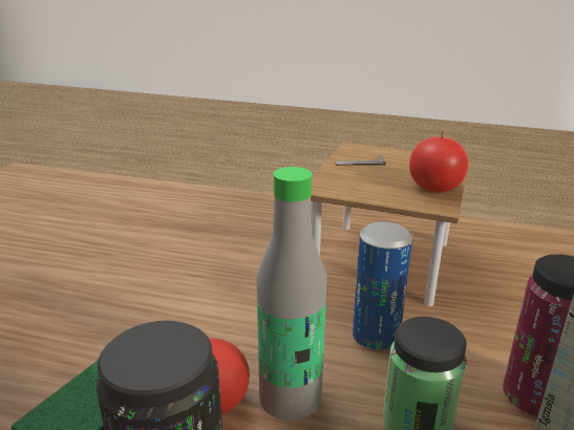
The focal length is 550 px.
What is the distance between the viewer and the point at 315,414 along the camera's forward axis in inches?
19.94

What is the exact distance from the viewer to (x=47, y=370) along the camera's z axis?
56.3 centimetres

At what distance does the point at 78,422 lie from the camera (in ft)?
1.501

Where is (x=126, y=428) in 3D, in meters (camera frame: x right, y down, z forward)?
(-0.105, 0.140, 0.362)

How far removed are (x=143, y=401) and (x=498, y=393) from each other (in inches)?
13.88

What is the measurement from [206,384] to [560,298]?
29.5 cm

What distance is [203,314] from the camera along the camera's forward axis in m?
0.648

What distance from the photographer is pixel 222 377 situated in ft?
1.562

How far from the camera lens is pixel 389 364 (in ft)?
1.517

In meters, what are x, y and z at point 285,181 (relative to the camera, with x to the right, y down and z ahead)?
(-0.001, -0.025, 0.414)

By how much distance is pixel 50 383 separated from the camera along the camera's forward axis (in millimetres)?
547

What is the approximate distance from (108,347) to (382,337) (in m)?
0.294

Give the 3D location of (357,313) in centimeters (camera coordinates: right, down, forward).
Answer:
(7.5, 10.5, 58.0)

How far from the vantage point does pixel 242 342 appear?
60.1 centimetres

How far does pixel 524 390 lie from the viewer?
0.493 metres
